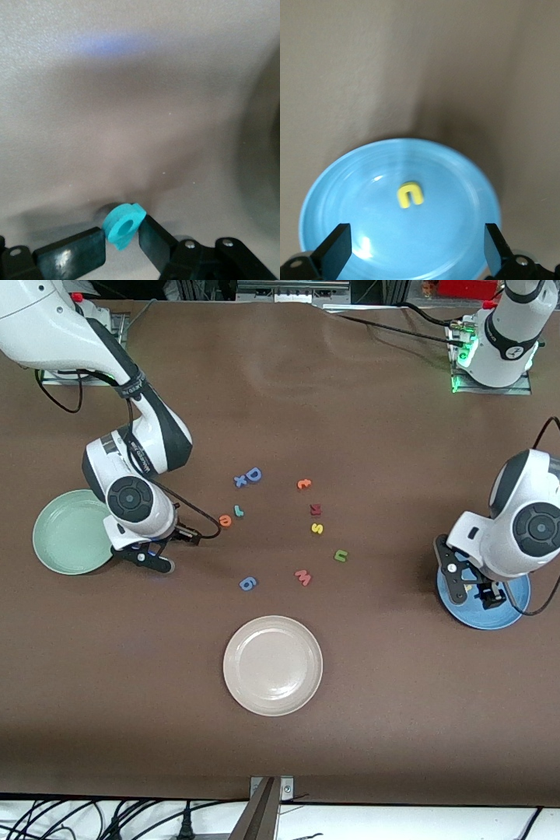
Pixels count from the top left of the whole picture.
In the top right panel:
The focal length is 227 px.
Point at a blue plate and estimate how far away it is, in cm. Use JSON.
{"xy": [332, 192], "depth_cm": 22.2}
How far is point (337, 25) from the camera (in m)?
0.199
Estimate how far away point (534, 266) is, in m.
0.100
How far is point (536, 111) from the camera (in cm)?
23.6
